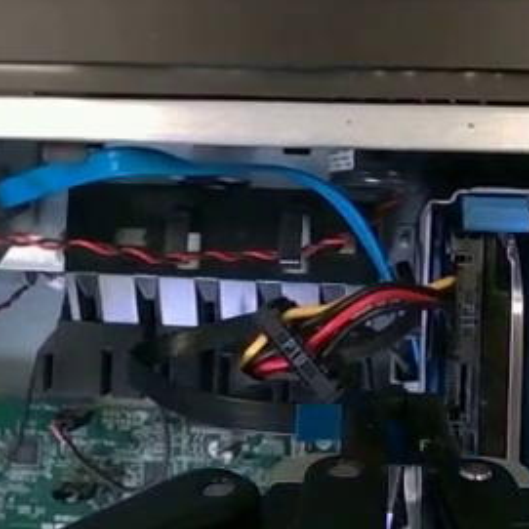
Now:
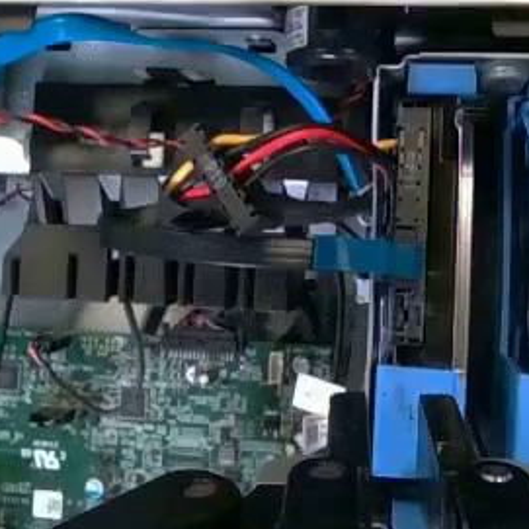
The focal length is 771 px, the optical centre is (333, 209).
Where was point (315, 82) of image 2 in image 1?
[354, 193]
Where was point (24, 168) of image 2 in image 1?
[57, 268]
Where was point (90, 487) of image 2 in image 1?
out of view
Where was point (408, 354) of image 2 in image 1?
hidden
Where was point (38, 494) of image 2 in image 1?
out of view
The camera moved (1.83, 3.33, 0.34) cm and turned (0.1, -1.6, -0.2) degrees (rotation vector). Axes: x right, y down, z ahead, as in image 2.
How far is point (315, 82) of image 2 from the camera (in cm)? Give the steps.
Same point in image 1: (354, 193)
Lens distortion: small
Without the rotation = (354, 193) rotated by (-0.1, 1.6, 0.2) degrees = (376, 194)
Disparity in y = 194 - 82 = 112 px
Pixels from centre = 194 - 209 = -15 px
Depth = (focal length × move down - pixels from centre × move ahead) / disparity = (771 × 3.33 - (-15) × 0.34) / 112 = (2567.43 - (-5.1)) / 112 = 2572.53 / 112 = 23.0 cm
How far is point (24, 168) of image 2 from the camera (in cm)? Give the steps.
Same point in image 1: (57, 268)
Lens distortion: small
Without the rotation = (57, 268) rotated by (-0.1, 1.6, 0.2) degrees = (81, 268)
Disparity in y = 268 - 168 = 100 px
Pixels from centre = 268 - 209 = 59 px
Depth = (focal length × move down - pixels from centre × move ahead) / disparity = (771 × 3.33 - 59 × 0.34) / 100 = (2567.43 - 20.06) / 100 = 2547.37 / 100 = 25.5 cm
